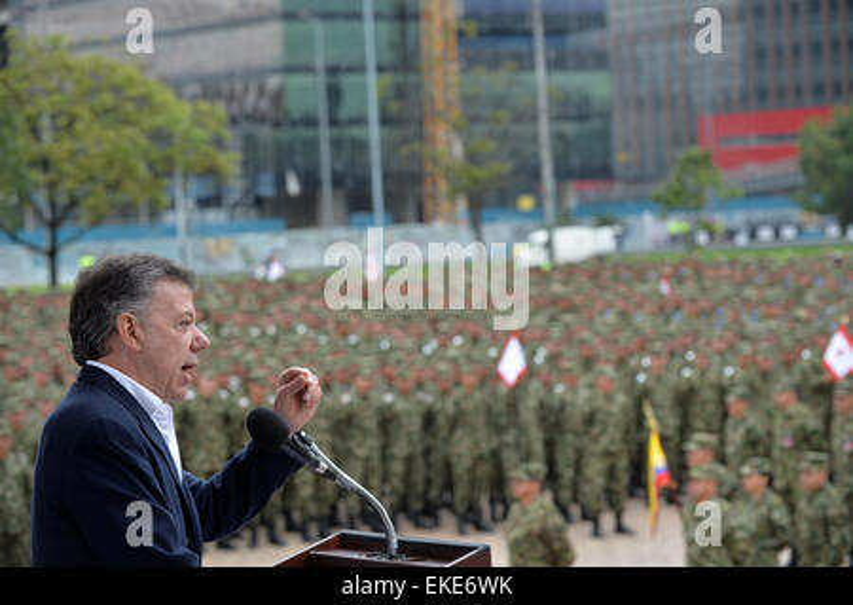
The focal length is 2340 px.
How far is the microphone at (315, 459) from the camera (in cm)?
428.1
